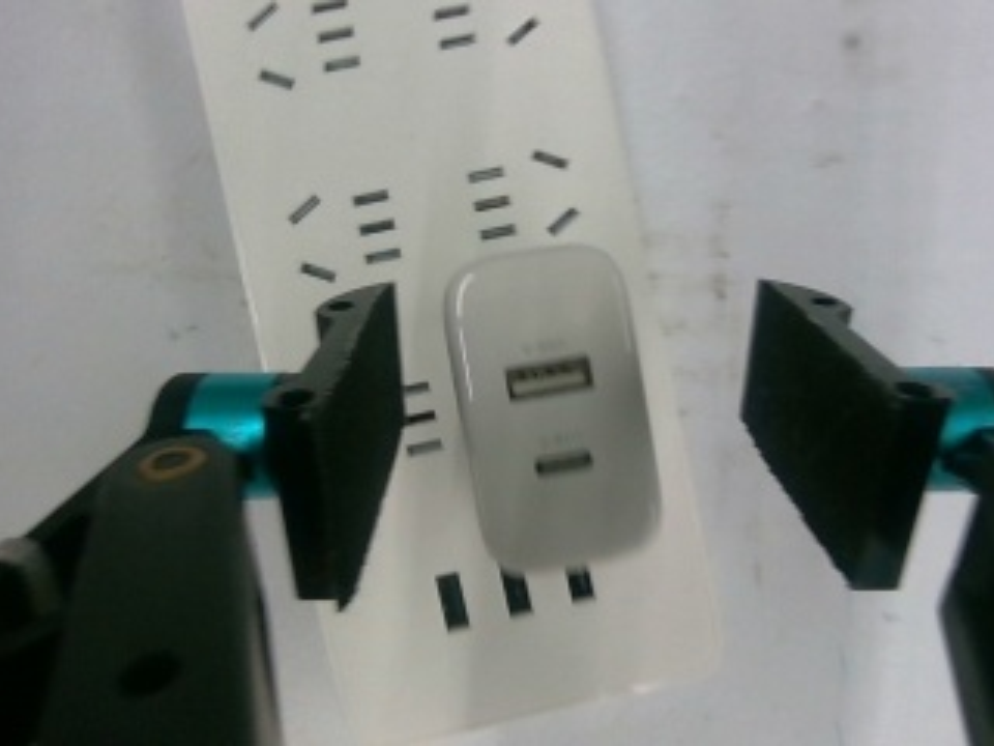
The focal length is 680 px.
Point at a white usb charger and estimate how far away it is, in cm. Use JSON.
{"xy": [554, 408], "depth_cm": 13.9}
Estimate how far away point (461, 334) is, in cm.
14.0
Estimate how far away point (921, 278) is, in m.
0.178
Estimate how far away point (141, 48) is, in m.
0.170
